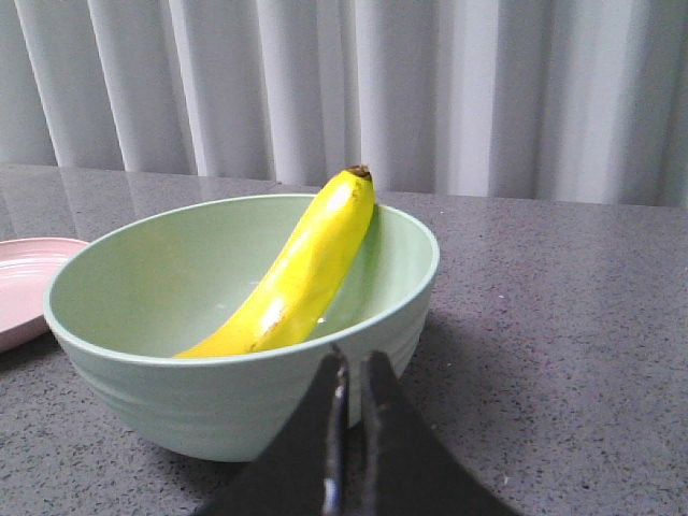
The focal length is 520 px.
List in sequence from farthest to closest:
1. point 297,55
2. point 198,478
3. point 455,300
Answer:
1. point 297,55
2. point 455,300
3. point 198,478

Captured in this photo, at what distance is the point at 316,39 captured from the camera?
0.685 meters

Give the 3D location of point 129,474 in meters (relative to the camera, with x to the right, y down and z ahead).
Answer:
(-0.111, 0.116, 0.269)

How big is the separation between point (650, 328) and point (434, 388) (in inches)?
6.55

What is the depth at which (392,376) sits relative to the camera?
0.100 metres

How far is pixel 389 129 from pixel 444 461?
0.637m

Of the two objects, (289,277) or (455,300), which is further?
(455,300)

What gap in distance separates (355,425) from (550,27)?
603 millimetres

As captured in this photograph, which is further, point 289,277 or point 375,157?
point 375,157

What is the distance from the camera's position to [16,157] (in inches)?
37.66

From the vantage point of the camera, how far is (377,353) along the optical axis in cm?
11.1

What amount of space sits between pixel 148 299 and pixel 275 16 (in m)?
0.475

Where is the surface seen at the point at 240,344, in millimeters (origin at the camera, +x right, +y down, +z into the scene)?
(-60, 55, 295)

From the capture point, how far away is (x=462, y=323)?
0.386 meters

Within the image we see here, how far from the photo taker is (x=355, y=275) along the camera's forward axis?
0.350 m

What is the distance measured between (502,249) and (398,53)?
0.290 meters

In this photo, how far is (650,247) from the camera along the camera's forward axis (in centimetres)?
48.9

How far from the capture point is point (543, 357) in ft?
1.122

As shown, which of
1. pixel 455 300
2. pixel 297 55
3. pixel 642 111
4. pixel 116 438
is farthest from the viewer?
pixel 297 55

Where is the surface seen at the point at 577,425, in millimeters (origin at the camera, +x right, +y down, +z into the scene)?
(123, 96, 285)

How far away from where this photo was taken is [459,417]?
29.5cm

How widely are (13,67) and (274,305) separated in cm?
83.8

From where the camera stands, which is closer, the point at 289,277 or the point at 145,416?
the point at 145,416
